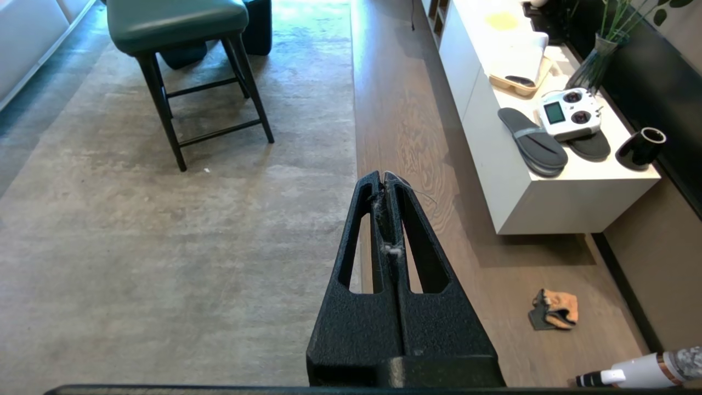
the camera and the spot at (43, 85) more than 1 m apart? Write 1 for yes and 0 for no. 1
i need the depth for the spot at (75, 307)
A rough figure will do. ~1.2 m
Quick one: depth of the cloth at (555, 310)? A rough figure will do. ~1.1 m
